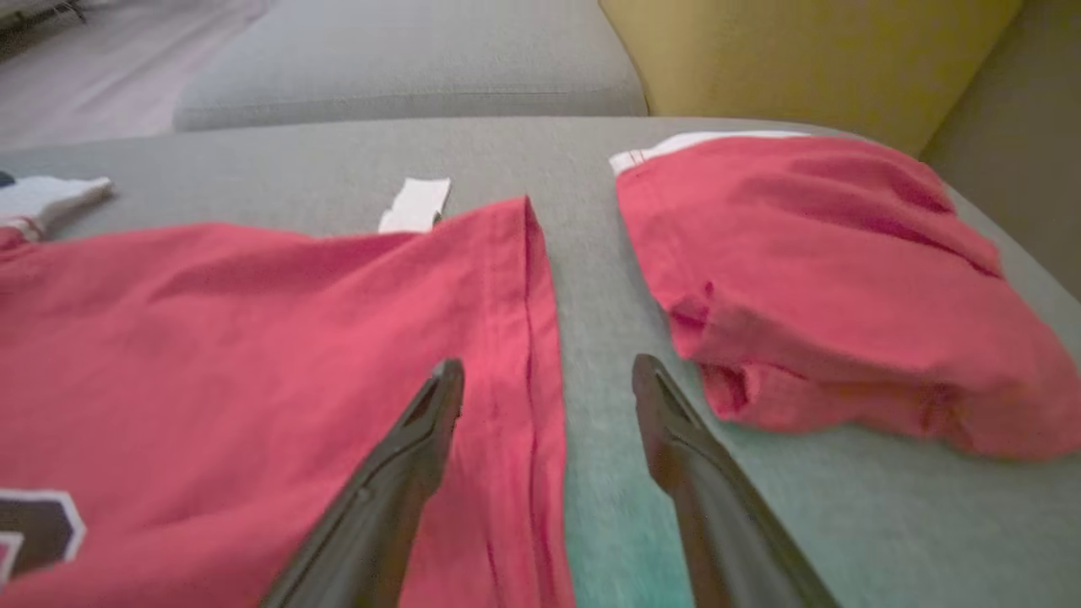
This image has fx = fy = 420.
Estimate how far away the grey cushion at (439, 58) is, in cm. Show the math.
True size ~ 48.2 cm
Endpoints: (208, 66), (624, 52)
Size in the image = sqrt((624 - 208)**2 + (66 - 52)**2) = 416 px
Distance from the camera = focal length * true size / size in the image = 420 * 48.2 / 416 = 48.7 cm
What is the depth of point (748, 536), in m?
0.061
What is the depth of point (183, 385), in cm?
13.9
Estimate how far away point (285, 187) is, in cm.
22.8
